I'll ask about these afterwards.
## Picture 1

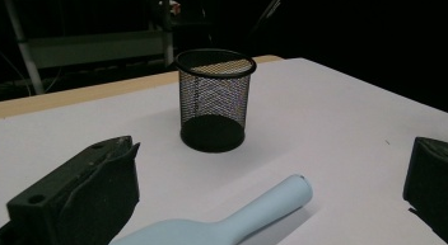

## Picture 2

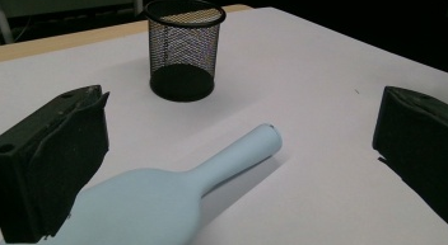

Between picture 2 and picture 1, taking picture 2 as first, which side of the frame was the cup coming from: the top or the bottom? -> the top
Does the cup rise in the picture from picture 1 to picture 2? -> yes
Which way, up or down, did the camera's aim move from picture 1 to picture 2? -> down
